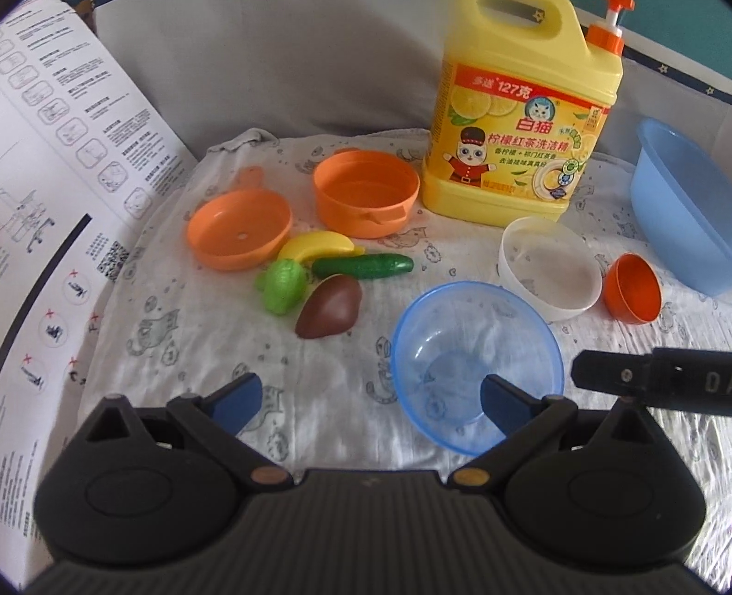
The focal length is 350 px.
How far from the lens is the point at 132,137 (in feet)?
1.09

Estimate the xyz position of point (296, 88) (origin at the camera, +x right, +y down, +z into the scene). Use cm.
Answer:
(-8.7, -25.7, 36.1)

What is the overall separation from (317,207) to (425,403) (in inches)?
7.07

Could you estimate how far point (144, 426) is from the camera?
0.234 ft

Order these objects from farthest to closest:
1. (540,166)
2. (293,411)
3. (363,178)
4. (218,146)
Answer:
(218,146), (363,178), (540,166), (293,411)

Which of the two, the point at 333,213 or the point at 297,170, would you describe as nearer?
the point at 333,213

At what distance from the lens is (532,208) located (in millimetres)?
283

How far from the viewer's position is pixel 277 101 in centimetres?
37.6

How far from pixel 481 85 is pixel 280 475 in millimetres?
259

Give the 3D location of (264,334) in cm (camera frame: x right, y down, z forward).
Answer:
(-7.1, 2.6, 23.1)

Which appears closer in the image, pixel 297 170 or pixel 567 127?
pixel 567 127

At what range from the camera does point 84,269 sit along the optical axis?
0.25 m

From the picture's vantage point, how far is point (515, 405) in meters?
0.11

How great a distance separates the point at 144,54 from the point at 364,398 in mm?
516

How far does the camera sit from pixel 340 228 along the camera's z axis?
0.912 ft

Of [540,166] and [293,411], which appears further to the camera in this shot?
[540,166]

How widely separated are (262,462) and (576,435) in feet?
0.26

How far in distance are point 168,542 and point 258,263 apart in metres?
0.23

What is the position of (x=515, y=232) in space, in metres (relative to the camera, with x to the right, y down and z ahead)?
(0.125, -0.054, 0.264)

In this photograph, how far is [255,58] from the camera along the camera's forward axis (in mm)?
330

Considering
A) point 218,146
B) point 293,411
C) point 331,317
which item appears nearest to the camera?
point 293,411

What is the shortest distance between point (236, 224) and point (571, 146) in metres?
0.30

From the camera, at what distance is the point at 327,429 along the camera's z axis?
195 mm
